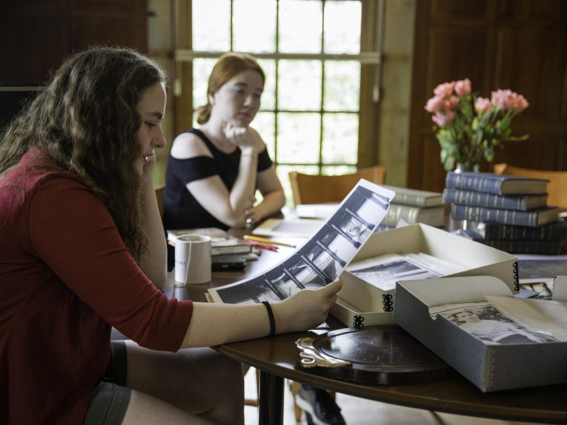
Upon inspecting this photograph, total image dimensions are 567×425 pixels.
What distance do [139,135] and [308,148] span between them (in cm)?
317

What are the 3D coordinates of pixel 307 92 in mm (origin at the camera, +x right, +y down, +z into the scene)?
(160, -798, 4209)

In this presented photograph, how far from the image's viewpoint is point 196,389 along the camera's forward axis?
1.33 meters

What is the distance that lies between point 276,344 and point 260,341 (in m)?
0.03

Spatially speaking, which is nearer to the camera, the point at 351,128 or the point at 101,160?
the point at 101,160

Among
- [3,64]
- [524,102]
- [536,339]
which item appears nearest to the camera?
[536,339]

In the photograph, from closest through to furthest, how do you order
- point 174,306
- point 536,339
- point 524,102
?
point 536,339 < point 174,306 < point 524,102

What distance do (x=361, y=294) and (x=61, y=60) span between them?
3.24 metres

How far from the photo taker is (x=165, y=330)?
1.02m

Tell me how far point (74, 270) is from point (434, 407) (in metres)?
0.57

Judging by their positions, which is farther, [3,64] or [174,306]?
[3,64]

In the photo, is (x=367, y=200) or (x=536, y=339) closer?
(x=536, y=339)

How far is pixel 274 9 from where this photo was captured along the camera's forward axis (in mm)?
4101

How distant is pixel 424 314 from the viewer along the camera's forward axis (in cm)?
93

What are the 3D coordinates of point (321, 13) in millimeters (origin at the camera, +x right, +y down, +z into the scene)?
(244, -1292, 4104)

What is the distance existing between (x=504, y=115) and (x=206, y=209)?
126cm

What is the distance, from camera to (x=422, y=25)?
397 cm

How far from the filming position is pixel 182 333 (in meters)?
1.03

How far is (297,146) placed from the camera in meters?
4.28

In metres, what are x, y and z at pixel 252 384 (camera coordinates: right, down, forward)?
(-0.13, 0.70, 2.59)

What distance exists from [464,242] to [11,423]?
34.3 inches

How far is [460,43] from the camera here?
4.01 metres

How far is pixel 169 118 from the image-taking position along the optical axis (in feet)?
13.7
